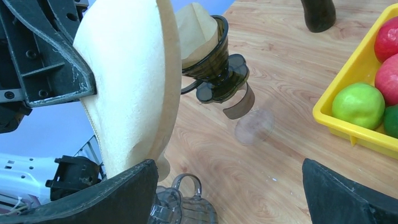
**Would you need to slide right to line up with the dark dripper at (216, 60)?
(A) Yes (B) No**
B

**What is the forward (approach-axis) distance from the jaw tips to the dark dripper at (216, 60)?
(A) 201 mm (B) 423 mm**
A

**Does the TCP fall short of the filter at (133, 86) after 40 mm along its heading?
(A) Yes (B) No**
B

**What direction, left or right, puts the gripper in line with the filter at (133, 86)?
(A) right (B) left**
B

